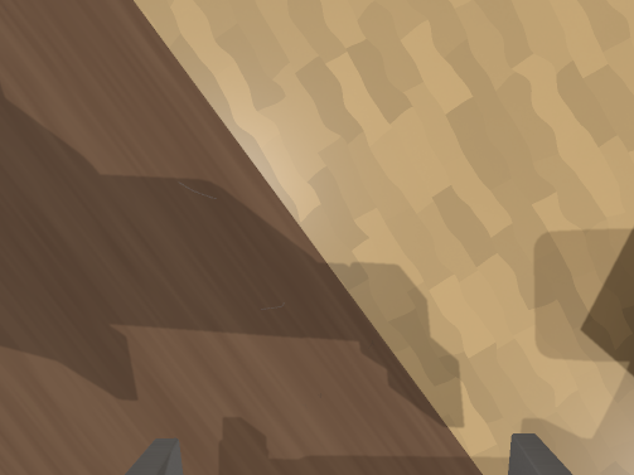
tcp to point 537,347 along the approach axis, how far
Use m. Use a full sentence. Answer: Along the gripper's pointing direction, point 537,347 lies ahead of the fingertips by 0.023m.
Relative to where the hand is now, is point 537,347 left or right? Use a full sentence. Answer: From the hand's current position, point 537,347 is to the right.
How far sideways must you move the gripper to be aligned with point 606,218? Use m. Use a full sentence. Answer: Centering the tool tip on point 606,218 calls for a sideways translation of 0.085m to the right.
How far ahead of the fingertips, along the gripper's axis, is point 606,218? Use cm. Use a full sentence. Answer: Looking down the gripper's axis, the fingertips are behind point 606,218 by 2.6cm.
